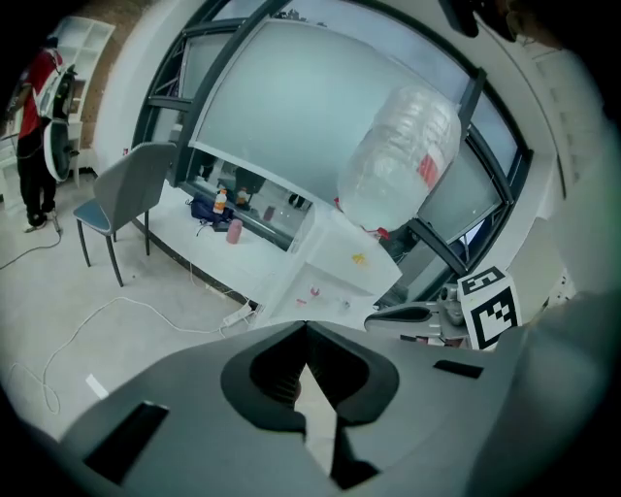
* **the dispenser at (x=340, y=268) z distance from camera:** 14.2 inches
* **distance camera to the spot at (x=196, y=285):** 33.5 inches
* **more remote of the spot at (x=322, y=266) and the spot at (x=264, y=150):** The spot at (x=264, y=150)
